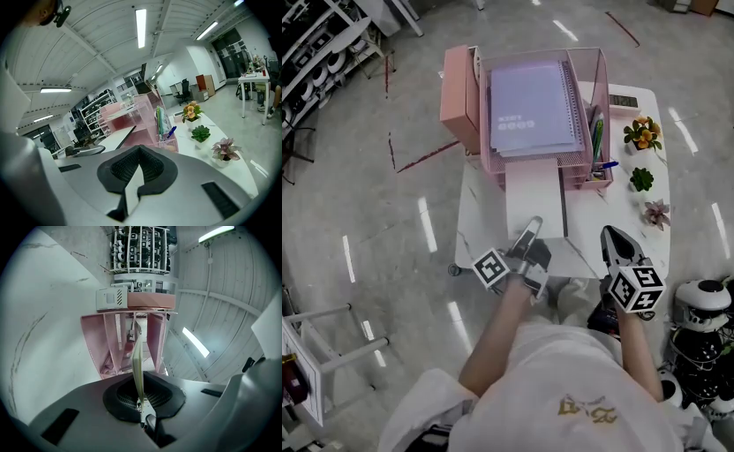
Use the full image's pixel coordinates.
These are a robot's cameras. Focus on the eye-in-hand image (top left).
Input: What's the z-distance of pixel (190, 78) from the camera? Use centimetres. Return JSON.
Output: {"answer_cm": 248.2}
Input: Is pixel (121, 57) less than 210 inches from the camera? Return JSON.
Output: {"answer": true}
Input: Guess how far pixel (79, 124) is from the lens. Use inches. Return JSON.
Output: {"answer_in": 131.7}
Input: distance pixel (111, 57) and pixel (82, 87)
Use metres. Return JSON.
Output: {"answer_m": 2.257}
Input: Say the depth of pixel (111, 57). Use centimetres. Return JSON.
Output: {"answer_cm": 193.9}
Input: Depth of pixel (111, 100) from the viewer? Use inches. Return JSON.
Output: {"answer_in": 112.9}
